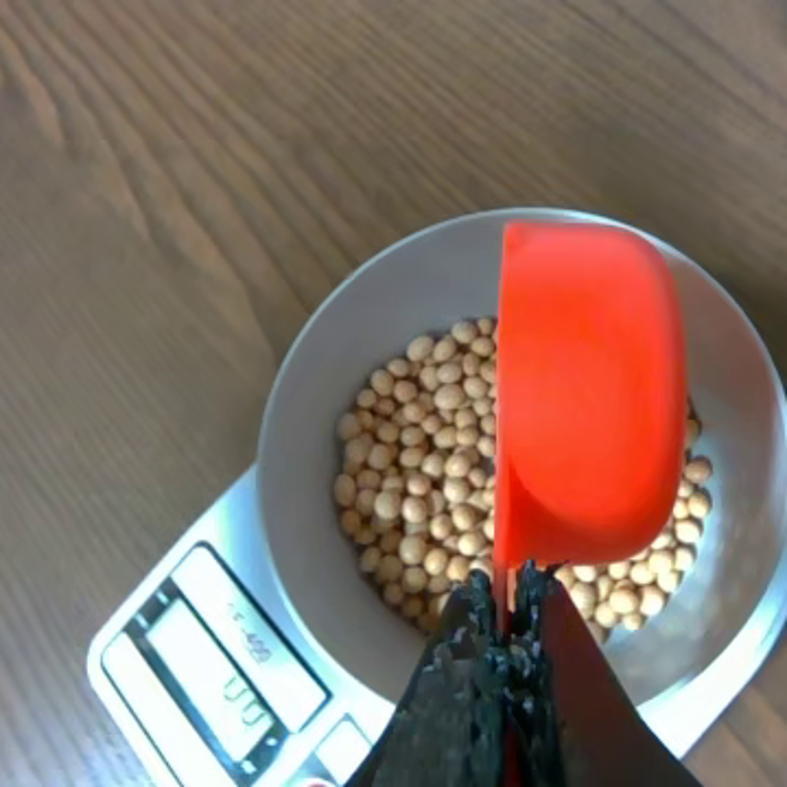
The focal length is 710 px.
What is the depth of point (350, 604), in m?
0.169
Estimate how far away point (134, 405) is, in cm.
27.5
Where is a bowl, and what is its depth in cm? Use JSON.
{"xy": [423, 285], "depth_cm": 18.6}
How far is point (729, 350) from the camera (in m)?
0.162
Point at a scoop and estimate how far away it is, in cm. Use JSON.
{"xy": [593, 385], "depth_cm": 10.6}
